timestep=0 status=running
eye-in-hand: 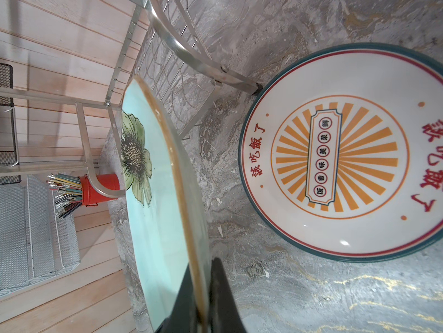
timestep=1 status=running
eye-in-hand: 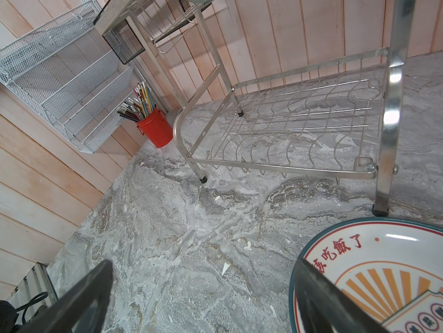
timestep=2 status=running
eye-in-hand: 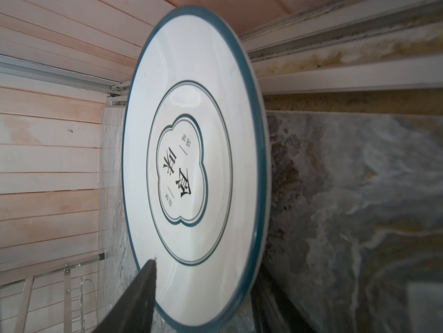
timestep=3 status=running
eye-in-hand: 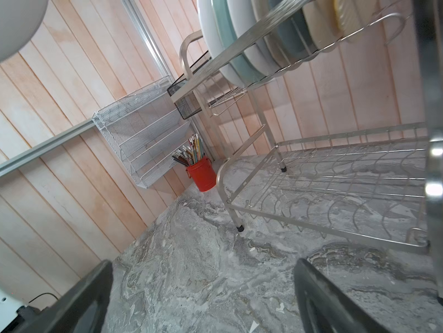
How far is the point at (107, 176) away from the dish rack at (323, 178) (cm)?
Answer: 73.2
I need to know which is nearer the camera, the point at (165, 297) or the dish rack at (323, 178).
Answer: point at (165, 297)
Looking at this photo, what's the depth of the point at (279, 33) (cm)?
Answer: 20.4
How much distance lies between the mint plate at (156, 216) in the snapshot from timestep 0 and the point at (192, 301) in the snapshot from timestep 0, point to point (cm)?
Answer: 11.3
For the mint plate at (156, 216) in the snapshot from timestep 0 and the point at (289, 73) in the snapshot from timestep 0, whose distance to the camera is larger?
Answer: point at (289, 73) in the snapshot from timestep 0
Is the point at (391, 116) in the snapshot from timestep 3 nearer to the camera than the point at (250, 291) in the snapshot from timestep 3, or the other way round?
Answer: point at (250, 291) in the snapshot from timestep 3
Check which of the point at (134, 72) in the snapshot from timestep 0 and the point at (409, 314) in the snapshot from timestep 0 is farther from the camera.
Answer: point at (134, 72) in the snapshot from timestep 0
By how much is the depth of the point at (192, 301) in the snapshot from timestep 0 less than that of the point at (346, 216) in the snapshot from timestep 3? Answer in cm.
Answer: 30.9
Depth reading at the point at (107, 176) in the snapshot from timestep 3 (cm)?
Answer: 69.4
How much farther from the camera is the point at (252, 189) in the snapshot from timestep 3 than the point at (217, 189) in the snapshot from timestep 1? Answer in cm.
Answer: 17.3
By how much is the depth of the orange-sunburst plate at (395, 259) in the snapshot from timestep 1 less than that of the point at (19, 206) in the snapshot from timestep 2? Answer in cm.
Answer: 20.6
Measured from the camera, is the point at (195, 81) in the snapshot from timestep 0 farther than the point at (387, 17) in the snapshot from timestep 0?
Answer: yes
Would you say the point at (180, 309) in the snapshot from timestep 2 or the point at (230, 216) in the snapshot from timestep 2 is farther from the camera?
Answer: point at (180, 309) in the snapshot from timestep 2
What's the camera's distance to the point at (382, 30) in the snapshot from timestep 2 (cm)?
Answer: 9.5
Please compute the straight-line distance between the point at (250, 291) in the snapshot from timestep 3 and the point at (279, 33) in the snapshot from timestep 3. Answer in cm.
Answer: 35.9
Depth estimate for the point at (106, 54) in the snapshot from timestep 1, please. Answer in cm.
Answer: 56.1
